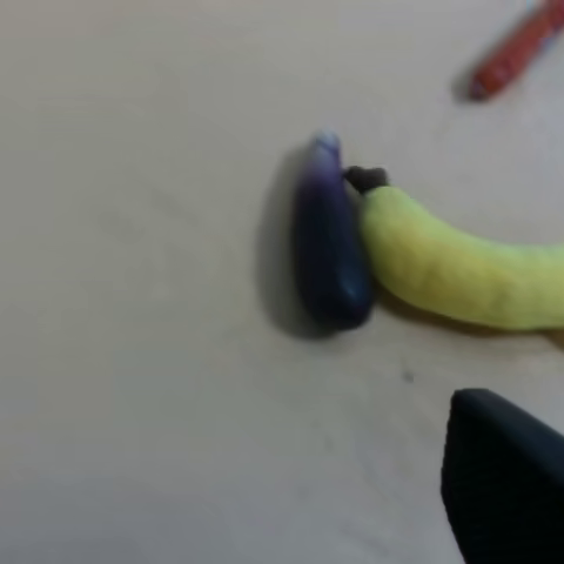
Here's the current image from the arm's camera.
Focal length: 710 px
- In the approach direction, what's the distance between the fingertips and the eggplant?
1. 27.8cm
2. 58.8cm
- 1.
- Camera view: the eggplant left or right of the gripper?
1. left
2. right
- 2.
